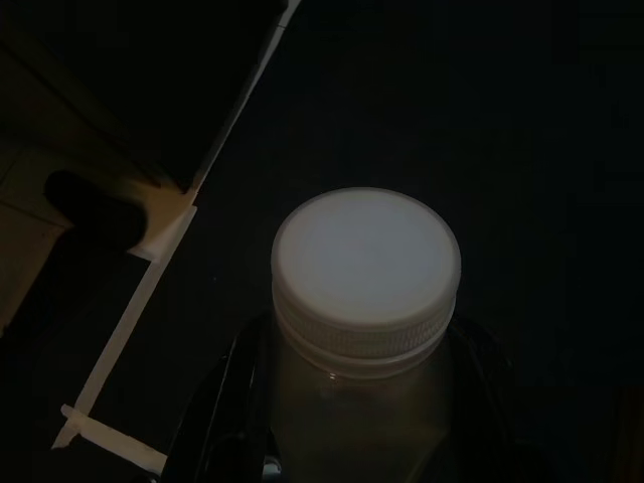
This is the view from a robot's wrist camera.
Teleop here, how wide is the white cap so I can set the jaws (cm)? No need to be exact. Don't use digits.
Three centimetres

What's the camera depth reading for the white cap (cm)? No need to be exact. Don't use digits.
Seven centimetres

